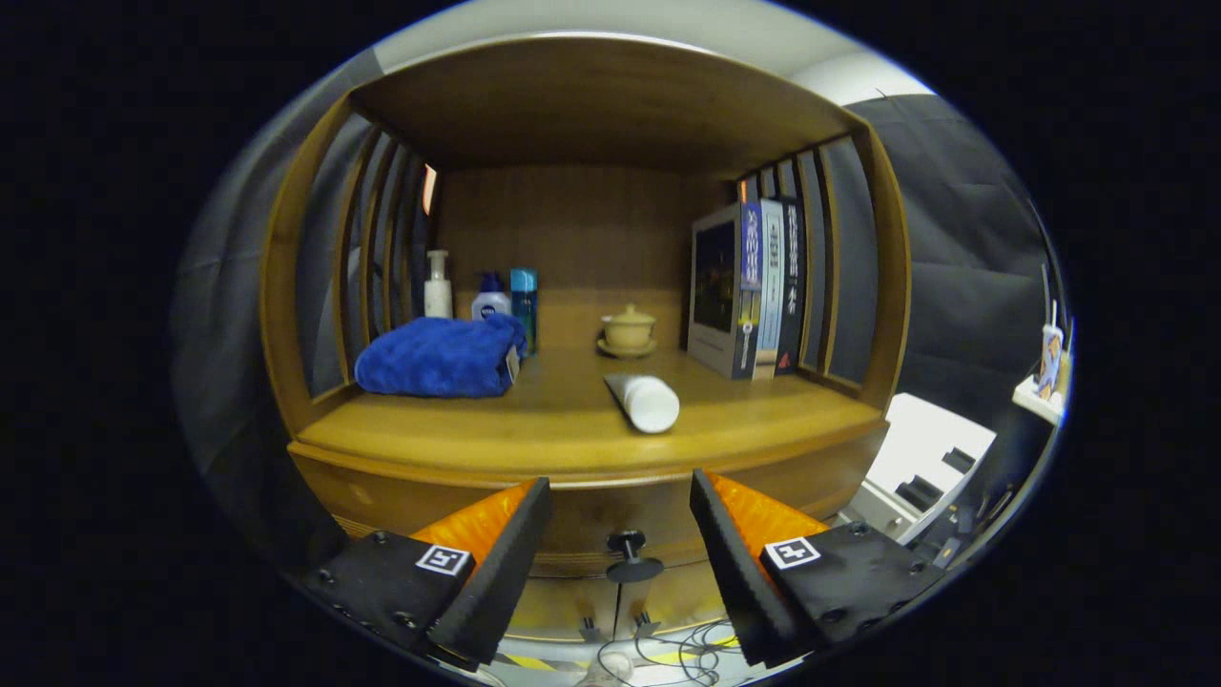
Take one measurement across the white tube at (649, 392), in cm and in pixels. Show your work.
Real span ~ 3.6 cm
Endpoints: (624, 410), (664, 383)
Span in the image = sqrt((664 - 624)**2 + (410 - 383)**2) = 48 px
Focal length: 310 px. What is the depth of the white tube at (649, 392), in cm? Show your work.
Depth = focal length * real span / span in the image = 310 * 3.6 / 48 = 23.2 cm
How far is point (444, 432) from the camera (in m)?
0.218
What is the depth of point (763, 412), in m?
0.269
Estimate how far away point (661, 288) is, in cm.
54.1
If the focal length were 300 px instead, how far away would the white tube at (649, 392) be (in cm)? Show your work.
Depth = focal length * real span / span in the image = 300 * 3.6 / 48 = 22.5 cm
